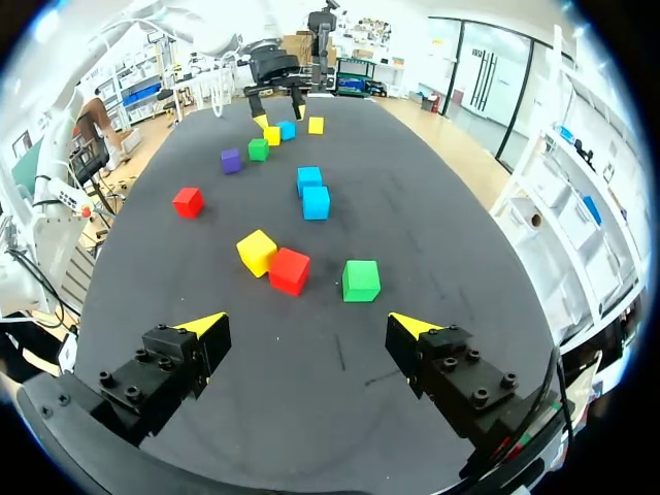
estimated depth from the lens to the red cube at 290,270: 19.3 cm.
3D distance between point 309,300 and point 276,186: 18.5 cm.
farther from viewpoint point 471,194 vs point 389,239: Point 471,194.
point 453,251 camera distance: 25.5 cm.
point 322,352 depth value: 17.5 cm.
